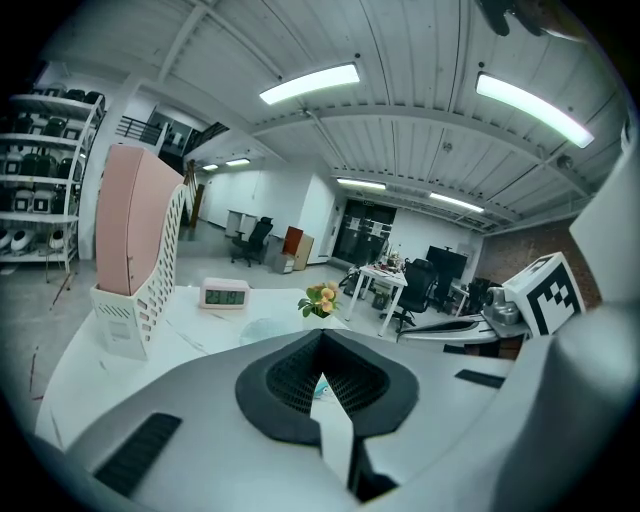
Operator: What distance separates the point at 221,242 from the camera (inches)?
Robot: 126.3in.
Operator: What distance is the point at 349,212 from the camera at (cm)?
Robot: 485.5cm.
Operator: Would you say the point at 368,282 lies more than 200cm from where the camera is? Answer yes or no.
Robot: Yes.
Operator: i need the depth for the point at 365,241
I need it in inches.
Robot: 181.5in.
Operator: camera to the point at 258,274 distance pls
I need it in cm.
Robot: 257.5cm.
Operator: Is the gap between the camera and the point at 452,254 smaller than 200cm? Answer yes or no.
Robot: No.
